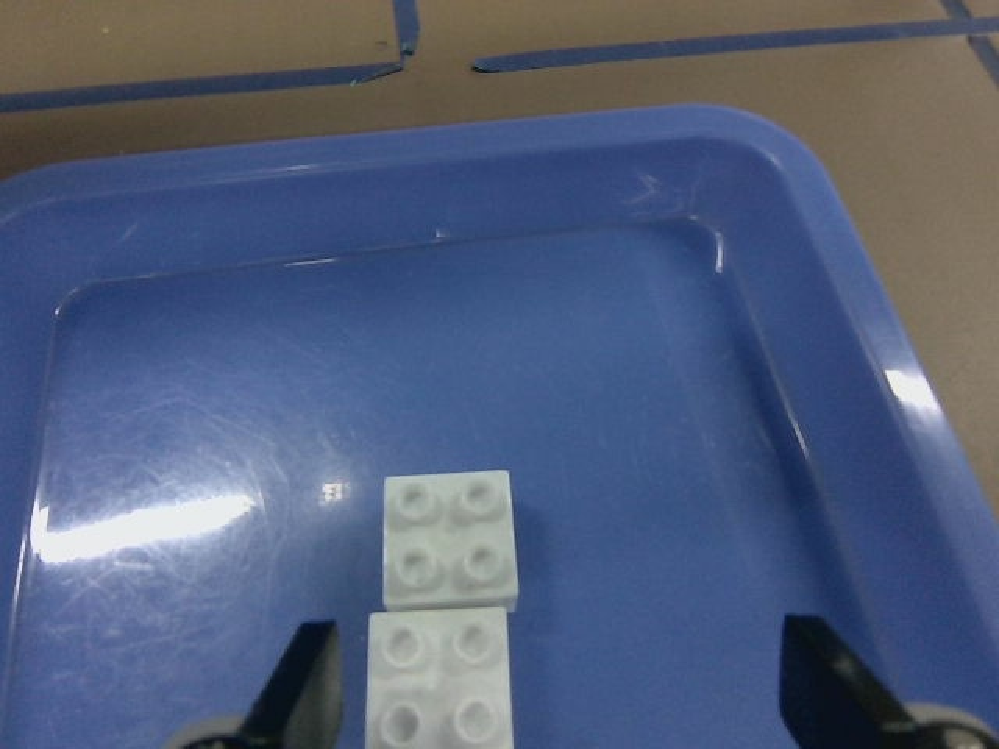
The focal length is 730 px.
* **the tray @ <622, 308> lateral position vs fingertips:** Right: 2.7cm
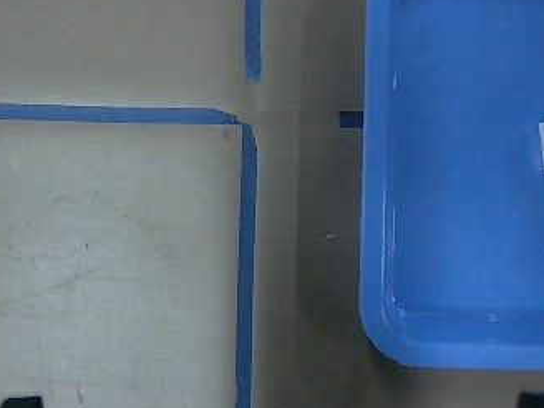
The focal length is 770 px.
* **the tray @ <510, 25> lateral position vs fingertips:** Right: 16.2cm
